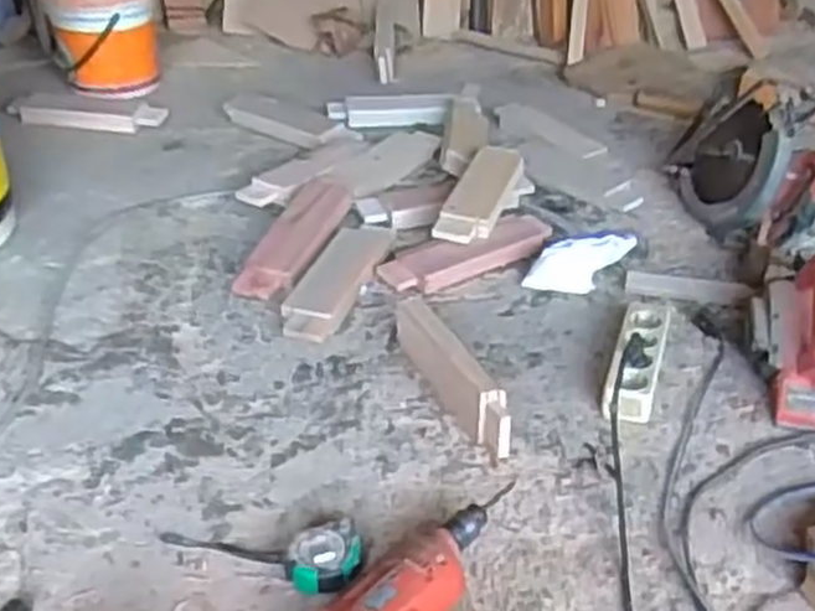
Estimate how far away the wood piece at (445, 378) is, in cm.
112.4
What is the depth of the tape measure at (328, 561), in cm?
91.8
